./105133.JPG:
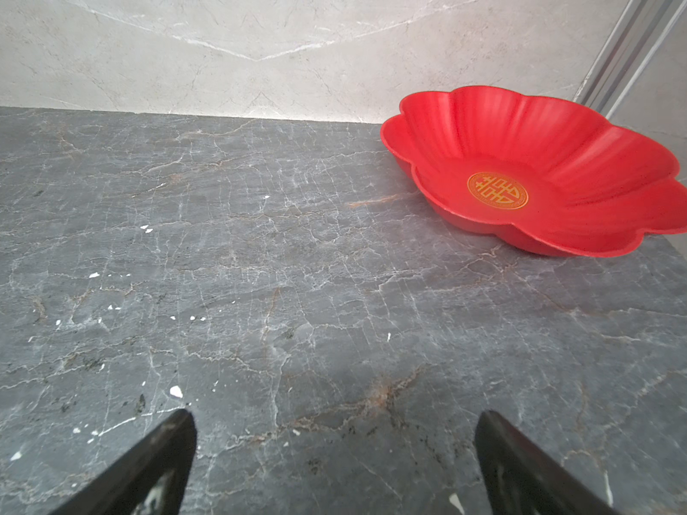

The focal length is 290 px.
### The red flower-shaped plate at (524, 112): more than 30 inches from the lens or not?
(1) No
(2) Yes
(1) No

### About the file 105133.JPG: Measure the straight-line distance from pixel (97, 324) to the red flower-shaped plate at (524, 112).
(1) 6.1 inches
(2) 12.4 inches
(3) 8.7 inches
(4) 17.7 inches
(4) 17.7 inches

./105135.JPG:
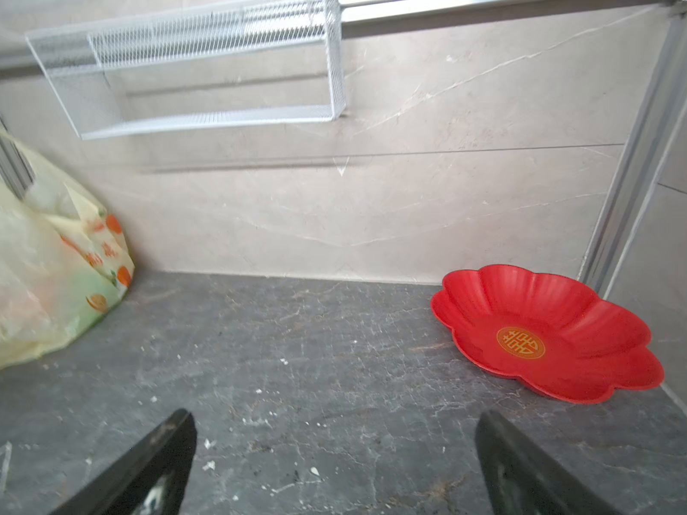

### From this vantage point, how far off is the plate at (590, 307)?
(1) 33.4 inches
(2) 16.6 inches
(2) 16.6 inches

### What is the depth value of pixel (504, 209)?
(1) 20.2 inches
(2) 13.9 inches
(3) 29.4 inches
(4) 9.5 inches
(1) 20.2 inches

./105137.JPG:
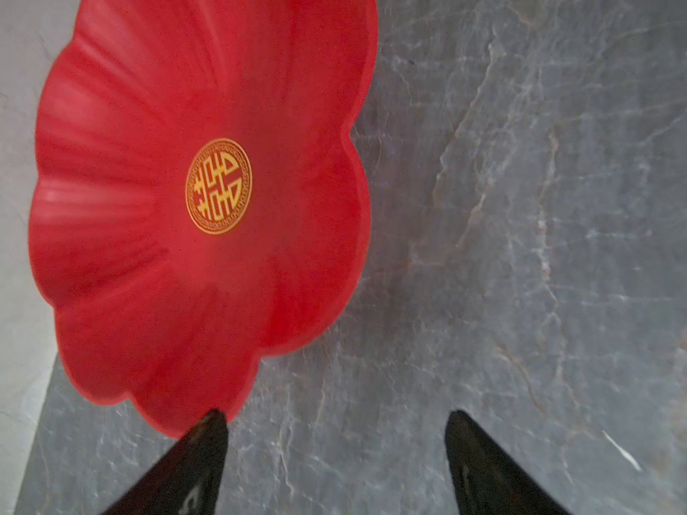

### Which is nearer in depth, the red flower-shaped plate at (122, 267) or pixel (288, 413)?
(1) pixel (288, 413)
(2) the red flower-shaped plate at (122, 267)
(1) pixel (288, 413)

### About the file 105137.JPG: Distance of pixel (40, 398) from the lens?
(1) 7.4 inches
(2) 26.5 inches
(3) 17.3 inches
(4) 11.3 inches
(4) 11.3 inches

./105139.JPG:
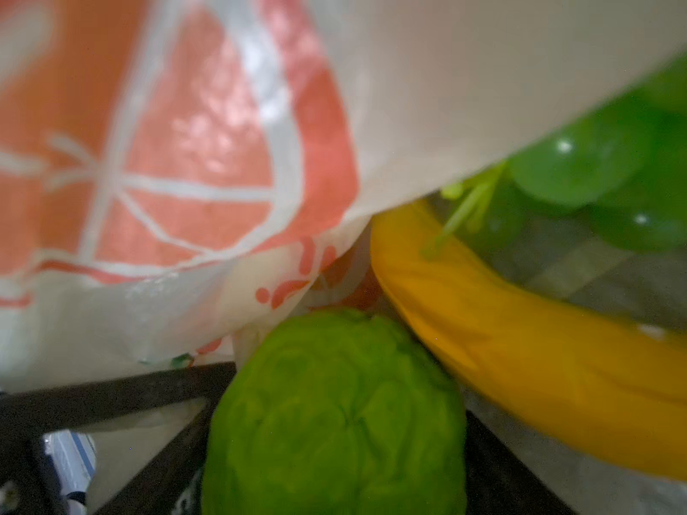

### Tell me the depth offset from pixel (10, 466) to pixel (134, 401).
0.8 inches

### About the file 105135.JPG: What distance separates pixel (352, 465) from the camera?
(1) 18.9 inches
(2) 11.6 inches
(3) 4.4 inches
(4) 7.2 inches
(2) 11.6 inches

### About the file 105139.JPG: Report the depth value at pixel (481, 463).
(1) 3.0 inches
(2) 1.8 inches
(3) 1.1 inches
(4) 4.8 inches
(1) 3.0 inches

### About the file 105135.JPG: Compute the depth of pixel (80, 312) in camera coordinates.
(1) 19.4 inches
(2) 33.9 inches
(1) 19.4 inches

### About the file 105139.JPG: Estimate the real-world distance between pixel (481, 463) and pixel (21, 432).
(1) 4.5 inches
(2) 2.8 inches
(1) 4.5 inches

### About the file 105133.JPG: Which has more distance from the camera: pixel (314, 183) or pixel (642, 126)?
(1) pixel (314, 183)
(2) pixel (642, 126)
(2) pixel (642, 126)

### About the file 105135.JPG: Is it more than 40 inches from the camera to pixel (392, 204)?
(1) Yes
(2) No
(2) No

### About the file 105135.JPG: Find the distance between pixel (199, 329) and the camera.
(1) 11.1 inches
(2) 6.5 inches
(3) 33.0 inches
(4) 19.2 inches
(4) 19.2 inches

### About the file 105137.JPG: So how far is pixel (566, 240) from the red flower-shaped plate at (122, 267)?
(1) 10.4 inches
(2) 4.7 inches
(1) 10.4 inches

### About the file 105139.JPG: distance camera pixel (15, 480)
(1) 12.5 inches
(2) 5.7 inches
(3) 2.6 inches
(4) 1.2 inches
(3) 2.6 inches

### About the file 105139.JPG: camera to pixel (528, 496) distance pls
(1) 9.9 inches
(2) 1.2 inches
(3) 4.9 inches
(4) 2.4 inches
(4) 2.4 inches

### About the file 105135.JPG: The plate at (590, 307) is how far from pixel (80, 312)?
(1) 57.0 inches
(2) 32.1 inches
(2) 32.1 inches

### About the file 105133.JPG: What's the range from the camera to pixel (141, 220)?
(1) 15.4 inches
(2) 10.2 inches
(2) 10.2 inches

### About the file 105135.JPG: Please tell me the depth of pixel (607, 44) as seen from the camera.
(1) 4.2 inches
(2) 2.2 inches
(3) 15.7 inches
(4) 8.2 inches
(3) 15.7 inches

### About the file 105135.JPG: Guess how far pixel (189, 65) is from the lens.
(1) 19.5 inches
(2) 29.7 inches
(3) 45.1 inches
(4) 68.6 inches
(1) 19.5 inches

